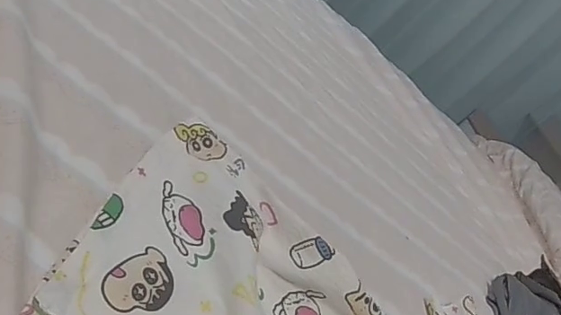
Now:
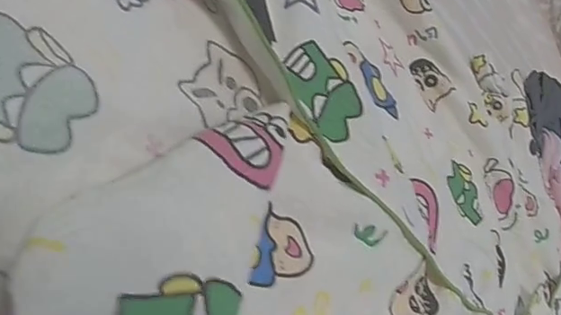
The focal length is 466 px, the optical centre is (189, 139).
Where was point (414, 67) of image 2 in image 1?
out of view
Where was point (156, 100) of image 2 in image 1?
out of view
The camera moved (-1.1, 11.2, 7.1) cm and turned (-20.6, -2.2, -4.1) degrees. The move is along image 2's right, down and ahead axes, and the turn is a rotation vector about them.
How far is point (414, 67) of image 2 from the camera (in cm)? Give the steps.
Match in image 1: out of view, so can't triangulate
Depth by eye ≈ 32.8 cm
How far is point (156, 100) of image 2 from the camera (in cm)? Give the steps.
Match in image 1: out of view, so can't triangulate
Depth by eye ≈ 15.9 cm
